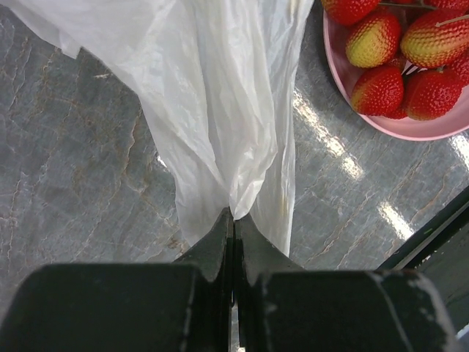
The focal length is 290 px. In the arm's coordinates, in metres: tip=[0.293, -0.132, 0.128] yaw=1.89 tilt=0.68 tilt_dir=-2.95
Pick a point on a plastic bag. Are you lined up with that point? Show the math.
Plastic bag: pixel (220, 160)
Where the gripper would land if lowered straight down: (224, 171)
Error right in the picture ≈ -0.006 m
Error up in the picture ≈ 0.025 m
Picture right, in the arm's axes = (cos(yaw), sin(yaw)) = (cos(1.89), sin(1.89)) = (-0.314, 0.949)
Picture up, in the arm's axes = (-sin(yaw), cos(yaw)) = (-0.949, -0.314)
Move = error right × picture right + error up × picture up = -0.006 × (-0.314, 0.949) + 0.025 × (-0.949, -0.314) = (-0.022, -0.014) m
Target = tip + move = (0.293, -0.132) + (-0.022, -0.014) = (0.271, -0.146) m
Length of the move = √((-0.022)² + (-0.014)²) = 0.026 m
Lined up (within 0.02 m)? 0.026 ≥ 0.02, so no
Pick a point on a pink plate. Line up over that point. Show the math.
Pink plate: pixel (451, 124)
Where the gripper would land if lowered straight down: (224, 171)
Error right in the picture ≈ 0.212 m
Error up in the picture ≈ 0.042 m
Picture right, in the arm's axes = (cos(yaw), sin(yaw)) = (cos(1.89), sin(1.89)) = (-0.314, 0.949)
Picture up, in the arm's axes = (-sin(yaw), cos(yaw)) = (-0.949, -0.314)
Move = error right × picture right + error up × picture up = 0.212 × (-0.314, 0.949) + 0.042 × (-0.949, -0.314) = (-0.106, 0.188) m
Target = tip + move = (0.293, -0.132) + (-0.106, 0.188) = (0.187, 0.056) m
Length of the move = √((-0.106)² + 0.188²) = 0.216 m
Lined up before the move (within 0.02 m)? 0.216 ≥ 0.02, so no
